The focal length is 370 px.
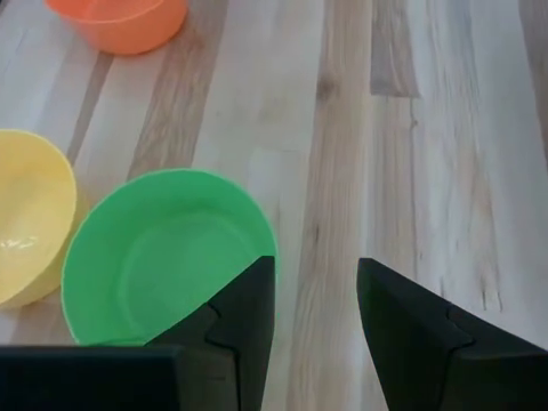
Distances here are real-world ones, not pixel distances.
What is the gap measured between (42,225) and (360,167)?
0.767 feet

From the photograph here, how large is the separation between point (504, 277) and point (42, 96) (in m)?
0.38

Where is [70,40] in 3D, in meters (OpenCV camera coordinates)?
(-0.184, -0.149, 0.337)

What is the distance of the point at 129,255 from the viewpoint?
251 millimetres

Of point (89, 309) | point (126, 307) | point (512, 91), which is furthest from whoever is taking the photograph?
point (512, 91)

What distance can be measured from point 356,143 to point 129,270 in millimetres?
187

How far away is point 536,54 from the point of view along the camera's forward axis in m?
0.31

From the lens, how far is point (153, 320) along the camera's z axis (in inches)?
9.30

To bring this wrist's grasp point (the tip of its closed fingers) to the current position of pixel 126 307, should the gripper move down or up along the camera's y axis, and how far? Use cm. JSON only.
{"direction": "down", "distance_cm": 4.6}

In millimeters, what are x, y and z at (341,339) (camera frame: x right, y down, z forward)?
(43, 84, 229)

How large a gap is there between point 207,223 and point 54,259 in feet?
0.31

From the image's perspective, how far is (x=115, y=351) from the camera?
1.41 inches

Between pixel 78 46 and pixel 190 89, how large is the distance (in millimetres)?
118

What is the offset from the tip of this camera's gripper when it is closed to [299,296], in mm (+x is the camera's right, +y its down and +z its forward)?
(3, 40, 132)

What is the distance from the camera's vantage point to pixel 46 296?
248mm

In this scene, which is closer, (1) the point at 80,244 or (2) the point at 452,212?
(1) the point at 80,244

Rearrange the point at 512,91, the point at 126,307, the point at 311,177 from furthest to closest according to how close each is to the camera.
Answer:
the point at 512,91, the point at 311,177, the point at 126,307

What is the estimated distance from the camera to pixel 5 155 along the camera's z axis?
0.845 feet

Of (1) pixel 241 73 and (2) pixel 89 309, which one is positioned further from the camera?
(1) pixel 241 73

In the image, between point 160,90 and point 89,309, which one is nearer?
point 89,309

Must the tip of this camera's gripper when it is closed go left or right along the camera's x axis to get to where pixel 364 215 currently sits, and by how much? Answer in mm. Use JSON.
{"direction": "right", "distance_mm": 51}

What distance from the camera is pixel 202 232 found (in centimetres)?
25.9

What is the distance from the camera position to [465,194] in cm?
26.2

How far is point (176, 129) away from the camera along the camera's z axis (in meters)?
0.29

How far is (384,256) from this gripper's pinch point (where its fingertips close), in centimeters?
15.3

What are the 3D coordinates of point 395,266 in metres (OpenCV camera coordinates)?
(0.081, 0.041, 0.245)

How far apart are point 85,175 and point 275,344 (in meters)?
0.19
